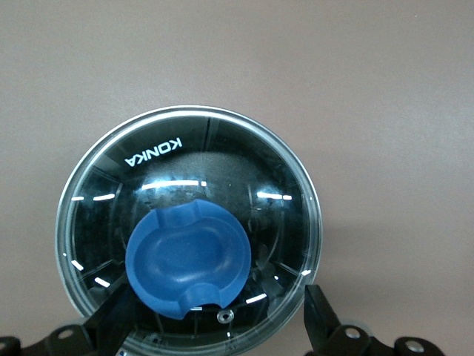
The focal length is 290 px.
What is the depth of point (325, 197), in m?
0.286
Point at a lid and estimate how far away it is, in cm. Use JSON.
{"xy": [206, 250], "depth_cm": 15.3}
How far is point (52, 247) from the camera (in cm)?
26.4
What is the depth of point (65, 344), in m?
0.097
